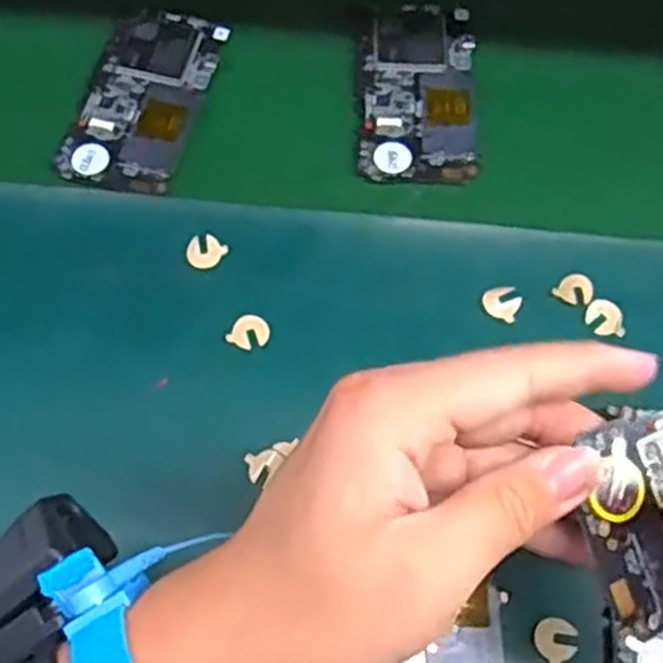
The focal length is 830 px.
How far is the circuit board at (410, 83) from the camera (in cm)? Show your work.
Endpoints: (422, 4), (421, 182)
True size: about 10.1 cm
Apparent size = sqrt((422 - 421)^2 + (182 - 4)^2) = 178 px
Distance = focal length * true size / apparent size = 830 * 10.1 / 178 = 47.1 cm
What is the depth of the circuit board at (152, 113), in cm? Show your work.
Endpoints: (176, 13), (104, 188)
True size: about 10.8 cm
Apparent size = sqrt((176 - 104)^2 + (188 - 13)^2) = 189 px
Distance = focal length * true size / apparent size = 830 * 10.8 / 189 = 47.4 cm
